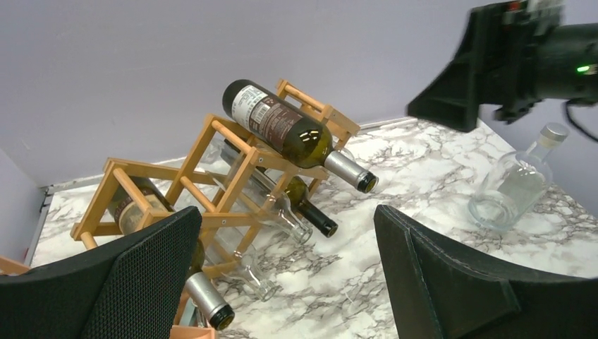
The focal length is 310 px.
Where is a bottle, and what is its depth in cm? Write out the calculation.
Position in the image: (293, 133)
Edges: (287, 159), (312, 118)
Span in pixels = √((312 − 287)² + (159 − 118)²) = 48 px
Physical span ≈ 6.8 cm
Distance = focal length × physical span ÷ span in pixels = 310 × 6.8 ÷ 48 = 43.9 cm
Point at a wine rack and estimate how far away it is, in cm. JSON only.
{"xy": [121, 169], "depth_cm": 39.7}
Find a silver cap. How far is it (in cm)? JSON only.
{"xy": [555, 132], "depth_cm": 46.3}
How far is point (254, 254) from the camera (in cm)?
50.6
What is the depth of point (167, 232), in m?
0.11
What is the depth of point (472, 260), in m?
0.08
